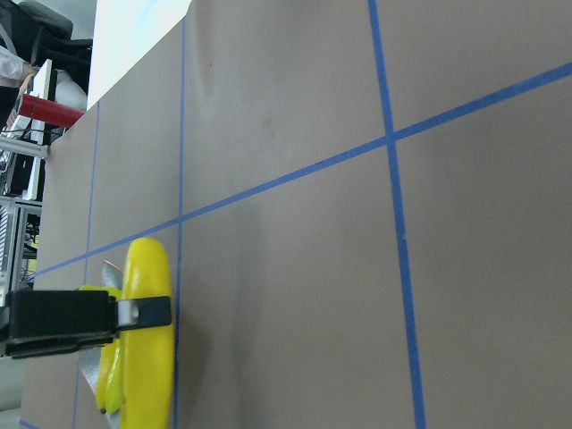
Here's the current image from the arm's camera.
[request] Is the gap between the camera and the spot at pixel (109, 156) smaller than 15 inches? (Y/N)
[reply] N.
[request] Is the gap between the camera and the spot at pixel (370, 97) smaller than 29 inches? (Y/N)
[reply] Y.
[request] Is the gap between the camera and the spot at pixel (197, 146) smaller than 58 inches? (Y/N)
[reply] Y.
